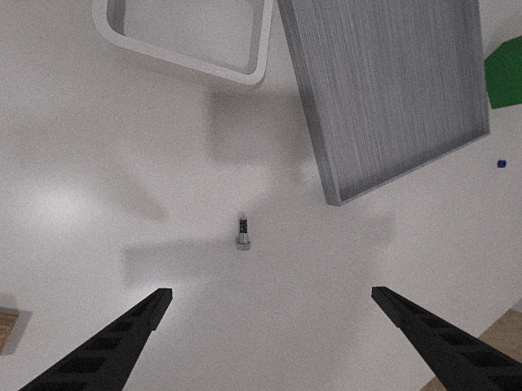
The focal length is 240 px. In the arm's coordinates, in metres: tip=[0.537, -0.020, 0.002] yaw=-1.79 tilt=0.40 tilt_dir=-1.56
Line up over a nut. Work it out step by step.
Nut: at (502, 164)
Where the gripper would land: (229, 250)
Offset right in the image ≈ 0.357 m
Offset up in the image ≈ 0.068 m
Image right, in the arm's axes = (cos(yaw), sin(yaw)) = (cos(-1.79), sin(-1.79)) = (-0.217, -0.976)
Image up, in the arm's axes = (-sin(yaw), cos(yaw)) = (0.976, -0.217)
Move = offset right × image right + offset up × image up = 0.357 × (-0.217, -0.976) + 0.068 × (0.976, -0.217) = (-0.011, -0.363) m
Goal = tip + move = (0.537, -0.020) + (-0.011, -0.363) = (0.526, -0.383) m
Length of the move = √((-0.011)² + (-0.363)²) = 0.363 m
Lined up before moving (within 0.02 m)? 0.363 ≥ 0.02, so no
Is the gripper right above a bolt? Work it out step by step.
Bolt: at (243, 236)
Where the gripper would land: (229, 250)
Offset right in the image ≈ 0.009 m
Offset up in the image ≈ 0.011 m
Image right, in the arm's axes = (cos(yaw), sin(yaw)) = (cos(-1.79), sin(-1.79)) = (-0.217, -0.976)
Image up, in the arm's axes = (-sin(yaw), cos(yaw)) = (0.976, -0.217)
Move = offset right × image right + offset up × image up = 0.009 × (-0.217, -0.976) + 0.011 × (0.976, -0.217) = (0.009, -0.011) m
Goal = tip + move = (0.537, -0.020) + (0.009, -0.011) = (0.546, -0.031) m
Length of the move = √(0.009² + (-0.011)²) = 0.014 m
Lined up (within 0.02 m)? 0.014 < 0.02, so yes
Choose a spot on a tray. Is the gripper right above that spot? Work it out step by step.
Tray: at (386, 85)
Where the gripper would land: (229, 250)
Offset right in the image ≈ 0.148 m
Offset up in the image ≈ 0.133 m
Image right, in the arm's axes = (cos(yaw), sin(yaw)) = (cos(-1.79), sin(-1.79)) = (-0.217, -0.976)
Image up, in the arm's axes = (-sin(yaw), cos(yaw)) = (0.976, -0.217)
Move = offset right × image right + offset up × image up = 0.148 × (-0.217, -0.976) + 0.133 × (0.976, -0.217) = (0.098, -0.173) m
Goal = tip + move = (0.537, -0.020) + (0.098, -0.173) = (0.635, -0.193) m
Length of the move = √(0.098² + (-0.173)²) = 0.199 m
Lined up (within 0.02 m)? 0.199 ≥ 0.02, so no
